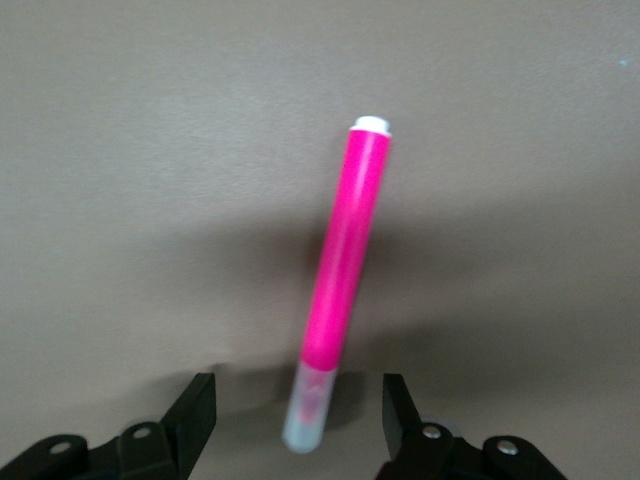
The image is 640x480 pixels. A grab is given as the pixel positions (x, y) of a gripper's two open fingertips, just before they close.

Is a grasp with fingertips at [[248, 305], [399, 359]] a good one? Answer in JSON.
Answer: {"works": true}

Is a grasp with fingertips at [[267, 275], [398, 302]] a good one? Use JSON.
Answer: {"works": true}

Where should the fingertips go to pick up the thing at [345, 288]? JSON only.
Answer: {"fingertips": [[284, 283], [381, 302]]}

